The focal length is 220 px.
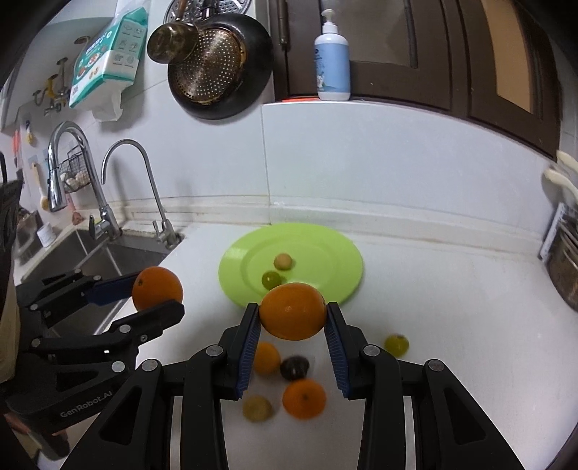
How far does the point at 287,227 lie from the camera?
0.422 metres

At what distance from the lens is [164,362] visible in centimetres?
21.9

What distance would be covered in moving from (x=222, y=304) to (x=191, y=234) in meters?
0.236

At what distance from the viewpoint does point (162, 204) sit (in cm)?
52.0

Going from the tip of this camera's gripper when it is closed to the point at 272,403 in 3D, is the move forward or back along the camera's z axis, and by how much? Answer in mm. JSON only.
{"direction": "forward", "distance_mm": 56}

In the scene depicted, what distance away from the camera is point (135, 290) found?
127 mm

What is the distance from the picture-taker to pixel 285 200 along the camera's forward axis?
443 mm

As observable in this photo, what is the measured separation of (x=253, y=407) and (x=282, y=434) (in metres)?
0.041

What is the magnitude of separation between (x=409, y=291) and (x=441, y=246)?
6.56 inches

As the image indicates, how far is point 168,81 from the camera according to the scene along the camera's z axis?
0.305 m

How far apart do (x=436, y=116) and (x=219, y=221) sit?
1.638 feet

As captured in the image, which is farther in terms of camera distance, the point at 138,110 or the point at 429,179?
the point at 138,110

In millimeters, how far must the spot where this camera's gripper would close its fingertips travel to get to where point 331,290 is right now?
175

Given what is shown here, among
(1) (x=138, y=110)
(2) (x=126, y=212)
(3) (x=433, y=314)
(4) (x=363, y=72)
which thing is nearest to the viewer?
(3) (x=433, y=314)

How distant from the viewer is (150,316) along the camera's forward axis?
0.110 metres

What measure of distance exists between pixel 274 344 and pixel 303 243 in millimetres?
198

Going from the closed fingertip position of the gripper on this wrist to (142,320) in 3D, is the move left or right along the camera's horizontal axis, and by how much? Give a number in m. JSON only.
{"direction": "left", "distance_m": 0.088}

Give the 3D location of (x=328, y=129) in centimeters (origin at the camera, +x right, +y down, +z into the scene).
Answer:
(6.3, -20.5, 34.2)

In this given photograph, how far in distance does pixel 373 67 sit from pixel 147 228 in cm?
66.2

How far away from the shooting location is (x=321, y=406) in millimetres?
160

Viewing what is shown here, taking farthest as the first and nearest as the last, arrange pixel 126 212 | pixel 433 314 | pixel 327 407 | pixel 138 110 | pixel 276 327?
pixel 126 212 > pixel 138 110 > pixel 433 314 > pixel 327 407 > pixel 276 327

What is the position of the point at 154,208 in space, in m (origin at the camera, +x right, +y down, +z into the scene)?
(-0.384, -0.113, 0.530)

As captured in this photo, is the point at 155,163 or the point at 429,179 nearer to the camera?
the point at 429,179

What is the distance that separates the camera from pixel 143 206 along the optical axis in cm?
54.3

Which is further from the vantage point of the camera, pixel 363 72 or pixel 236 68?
pixel 363 72

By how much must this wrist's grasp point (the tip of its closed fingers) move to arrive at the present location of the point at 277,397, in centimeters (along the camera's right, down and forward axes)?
(-1.5, 11.5, 6.1)

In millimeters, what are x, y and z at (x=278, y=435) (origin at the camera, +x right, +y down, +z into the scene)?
(-13, 177, 156)
